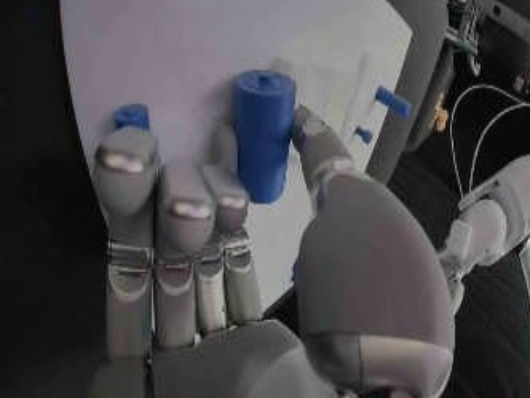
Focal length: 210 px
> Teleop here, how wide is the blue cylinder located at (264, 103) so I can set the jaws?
28 mm
